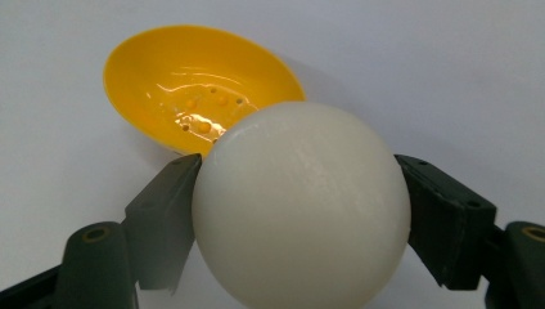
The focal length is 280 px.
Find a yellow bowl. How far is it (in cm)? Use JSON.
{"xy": [192, 77], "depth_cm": 18.8}
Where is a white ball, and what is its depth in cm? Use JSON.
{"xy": [301, 207], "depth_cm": 6.8}
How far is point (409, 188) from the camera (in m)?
0.083
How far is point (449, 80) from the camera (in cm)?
19.2
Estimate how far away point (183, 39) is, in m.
0.176
